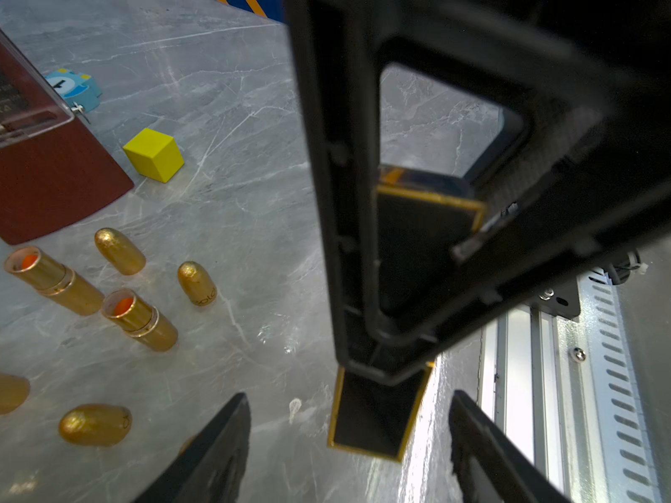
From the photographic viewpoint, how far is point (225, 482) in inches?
3.09

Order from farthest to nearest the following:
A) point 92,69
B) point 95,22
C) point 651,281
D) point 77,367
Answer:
point 95,22
point 92,69
point 651,281
point 77,367

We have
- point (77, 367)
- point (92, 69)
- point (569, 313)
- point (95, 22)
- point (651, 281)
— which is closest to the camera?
point (77, 367)

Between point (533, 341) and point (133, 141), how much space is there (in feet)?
1.255

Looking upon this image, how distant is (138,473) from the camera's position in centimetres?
17.0

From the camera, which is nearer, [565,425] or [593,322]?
[565,425]

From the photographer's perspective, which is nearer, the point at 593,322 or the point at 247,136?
the point at 593,322

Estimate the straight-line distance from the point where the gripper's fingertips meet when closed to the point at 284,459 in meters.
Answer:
0.114

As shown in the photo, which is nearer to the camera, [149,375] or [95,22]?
[149,375]

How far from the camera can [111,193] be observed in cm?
25.5

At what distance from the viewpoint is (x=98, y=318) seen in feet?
0.691

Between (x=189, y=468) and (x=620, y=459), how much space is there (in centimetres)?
28.3

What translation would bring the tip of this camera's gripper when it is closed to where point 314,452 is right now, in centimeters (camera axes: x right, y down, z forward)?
(-1.8, 7.0, 8.5)

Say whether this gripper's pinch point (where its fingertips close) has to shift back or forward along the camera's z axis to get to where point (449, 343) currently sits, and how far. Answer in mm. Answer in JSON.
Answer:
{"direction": "back", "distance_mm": 42}

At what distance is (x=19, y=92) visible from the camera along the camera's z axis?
194 mm

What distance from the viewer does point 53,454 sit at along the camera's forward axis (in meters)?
0.172

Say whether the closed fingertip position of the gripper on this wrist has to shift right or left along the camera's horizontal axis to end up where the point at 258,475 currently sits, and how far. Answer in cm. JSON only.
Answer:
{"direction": "left", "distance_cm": 5.1}

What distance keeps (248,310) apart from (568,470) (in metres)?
0.249

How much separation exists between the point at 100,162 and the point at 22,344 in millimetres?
132

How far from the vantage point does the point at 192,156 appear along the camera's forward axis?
0.297 metres

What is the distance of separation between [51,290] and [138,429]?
3.71 inches

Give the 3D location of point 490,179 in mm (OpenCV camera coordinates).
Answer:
(41, -18, 72)

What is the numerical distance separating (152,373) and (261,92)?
31.7 centimetres

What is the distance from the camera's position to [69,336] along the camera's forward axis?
0.203m

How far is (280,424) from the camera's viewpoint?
18.7 centimetres

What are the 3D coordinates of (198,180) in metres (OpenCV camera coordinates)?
(-0.132, -0.065, 0.282)

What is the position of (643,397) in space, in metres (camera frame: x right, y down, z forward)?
(0.248, 0.110, 0.214)
